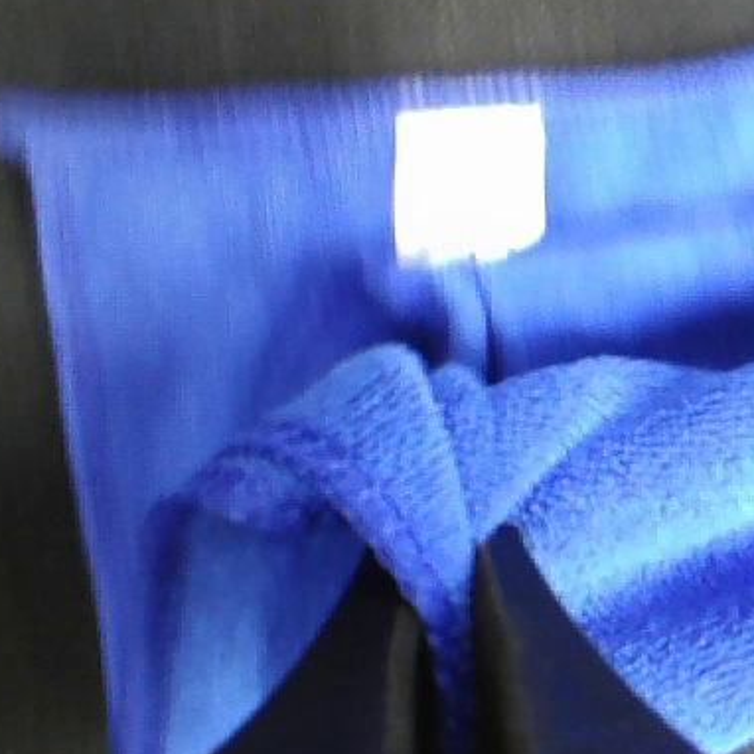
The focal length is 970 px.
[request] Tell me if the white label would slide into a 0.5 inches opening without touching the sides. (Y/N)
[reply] N
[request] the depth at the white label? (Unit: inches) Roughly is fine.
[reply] 6
